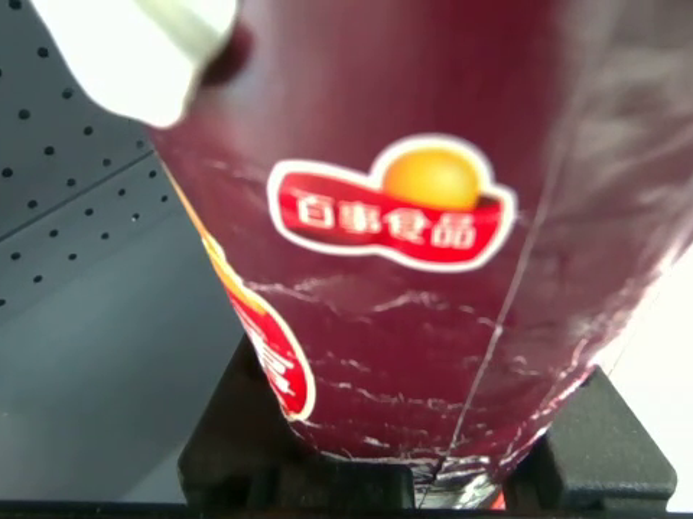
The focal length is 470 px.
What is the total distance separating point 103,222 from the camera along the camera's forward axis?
1.066 ft

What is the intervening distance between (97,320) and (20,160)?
105mm

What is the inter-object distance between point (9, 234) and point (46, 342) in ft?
0.227

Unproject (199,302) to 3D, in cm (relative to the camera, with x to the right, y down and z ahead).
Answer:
(-9.7, 2.9, 31.8)

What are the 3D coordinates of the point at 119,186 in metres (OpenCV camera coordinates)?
(-0.151, -0.049, 0.320)

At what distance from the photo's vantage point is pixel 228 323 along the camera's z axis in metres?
0.311

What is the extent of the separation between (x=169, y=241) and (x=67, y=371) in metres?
0.109

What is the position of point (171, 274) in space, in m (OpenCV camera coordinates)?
(-0.121, 0.011, 0.331)

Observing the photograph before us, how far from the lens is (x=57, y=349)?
29.4cm

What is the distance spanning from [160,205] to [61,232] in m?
0.070

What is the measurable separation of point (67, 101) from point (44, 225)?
0.078 meters

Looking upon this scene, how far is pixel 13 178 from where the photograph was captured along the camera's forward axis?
268 millimetres

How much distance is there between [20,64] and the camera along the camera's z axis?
0.794 feet

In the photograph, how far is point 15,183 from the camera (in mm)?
270

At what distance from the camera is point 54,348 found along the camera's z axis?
0.295 metres

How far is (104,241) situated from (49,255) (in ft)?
0.116

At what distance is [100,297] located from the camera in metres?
0.318

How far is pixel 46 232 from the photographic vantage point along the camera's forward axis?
0.298 metres
